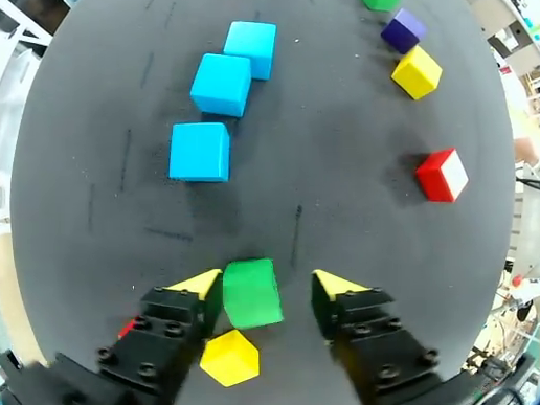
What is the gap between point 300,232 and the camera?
14.4 centimetres

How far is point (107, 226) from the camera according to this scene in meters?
0.14

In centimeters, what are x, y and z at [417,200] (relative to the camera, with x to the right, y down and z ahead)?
(11.8, 0.0, 14.9)

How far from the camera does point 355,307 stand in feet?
0.23

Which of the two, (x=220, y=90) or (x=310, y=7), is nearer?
(x=220, y=90)

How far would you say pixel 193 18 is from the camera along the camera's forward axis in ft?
0.43

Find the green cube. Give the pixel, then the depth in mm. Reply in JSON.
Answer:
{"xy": [253, 293], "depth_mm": 113}

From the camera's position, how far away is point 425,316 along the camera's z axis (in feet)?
0.51

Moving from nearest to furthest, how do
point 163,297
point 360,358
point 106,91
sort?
point 360,358
point 163,297
point 106,91

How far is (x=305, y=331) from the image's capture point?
0.15 meters

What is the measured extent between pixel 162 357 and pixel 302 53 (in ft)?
0.63

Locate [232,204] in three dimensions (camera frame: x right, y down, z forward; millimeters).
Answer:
(-24, 1, 141)

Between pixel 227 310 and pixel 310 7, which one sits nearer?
pixel 227 310

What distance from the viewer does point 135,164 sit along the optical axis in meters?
0.14

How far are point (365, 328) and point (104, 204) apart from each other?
0.18 metres

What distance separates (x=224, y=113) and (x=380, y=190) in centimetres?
12.1

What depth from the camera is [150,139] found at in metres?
0.14

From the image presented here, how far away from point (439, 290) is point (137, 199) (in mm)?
272
